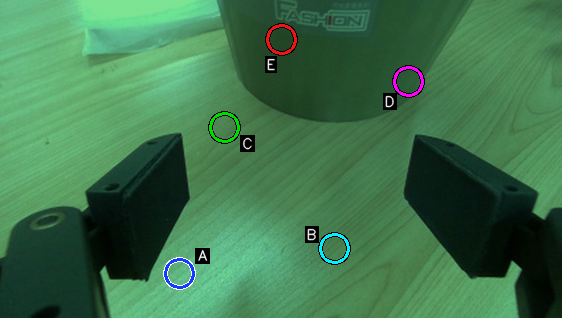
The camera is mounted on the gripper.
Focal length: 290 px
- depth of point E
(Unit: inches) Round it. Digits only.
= 6
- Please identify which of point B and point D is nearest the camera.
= point B
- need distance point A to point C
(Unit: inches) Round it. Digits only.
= 4
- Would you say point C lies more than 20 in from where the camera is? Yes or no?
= No
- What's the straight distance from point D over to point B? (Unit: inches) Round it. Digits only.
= 5
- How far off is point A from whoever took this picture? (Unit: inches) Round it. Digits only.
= 6
